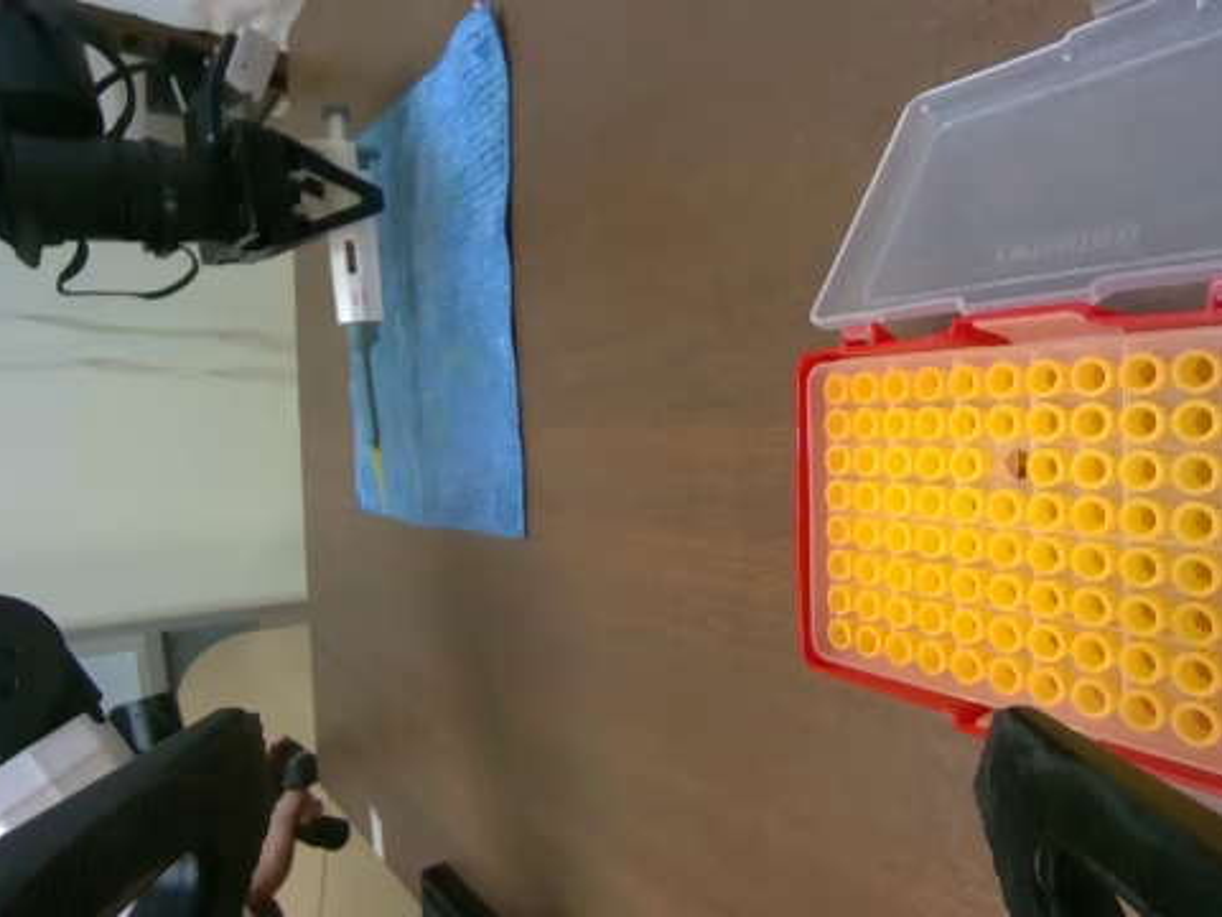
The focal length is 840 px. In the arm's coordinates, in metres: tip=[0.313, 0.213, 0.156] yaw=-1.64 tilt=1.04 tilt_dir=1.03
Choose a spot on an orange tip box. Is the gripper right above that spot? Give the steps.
Orange tip box: pixel (1116, 495)
Where the gripper would land: (1106, 602)
Gap right in the image ≈ 0.000 m
Gap up in the image ≈ 0.021 m
Image right, in the arm's axes = (cos(yaw), sin(yaw)) = (cos(-1.64), sin(-1.64)) = (-0.069, -0.998)
Image up, in the arm's axes = (-sin(yaw), cos(yaw)) = (0.998, -0.069)
Move = gap right · image right + gap up · image up = 0.000 · (-0.069, -0.998) + 0.021 · (0.998, -0.069) = (0.021, -0.001) m
New position = tip + move = (0.313, 0.213) + (0.021, -0.001) = (0.334, 0.212) m
Length of the move = √(0.021² + (-0.001)²) = 0.021 m
Lined up (within 0.02 m)? 0.021 ≥ 0.02, so no
